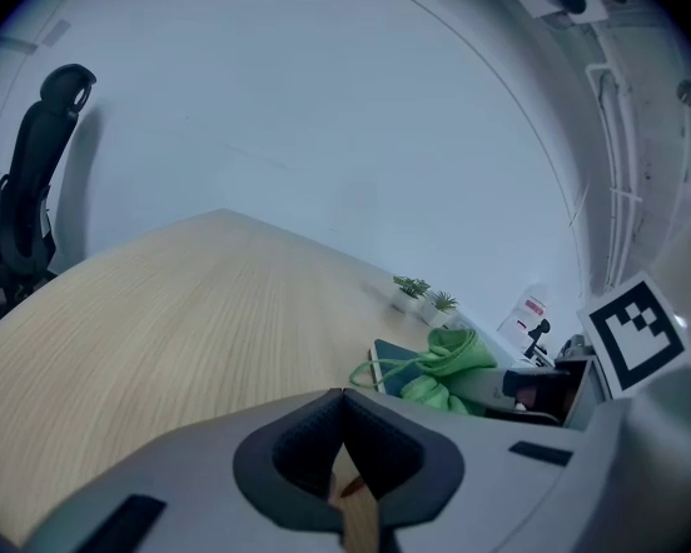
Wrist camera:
The distance between the camera and the spot at pixel (x=302, y=368) comes out to 159mm.
The distance between the lens and the cloth at (x=450, y=365) is 144mm.
In this photo, of the spot at pixel (x=358, y=217) and the spot at pixel (x=486, y=413), the one closer to the camera is the spot at pixel (x=486, y=413).
